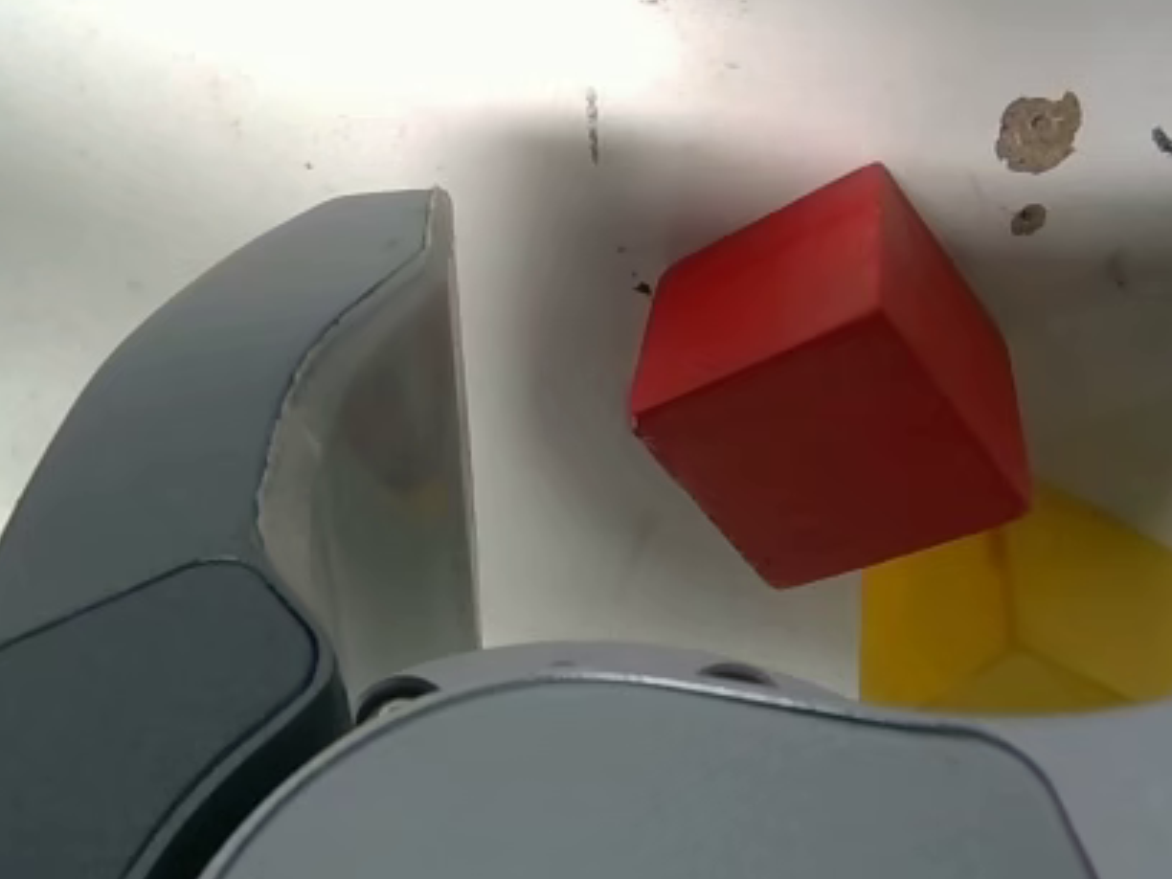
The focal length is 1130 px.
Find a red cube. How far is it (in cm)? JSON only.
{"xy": [822, 383], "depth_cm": 14.5}
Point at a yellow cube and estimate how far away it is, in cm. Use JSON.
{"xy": [1044, 613], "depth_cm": 17.2}
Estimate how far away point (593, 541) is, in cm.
23.6
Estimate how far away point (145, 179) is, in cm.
21.3
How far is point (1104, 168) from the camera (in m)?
0.16
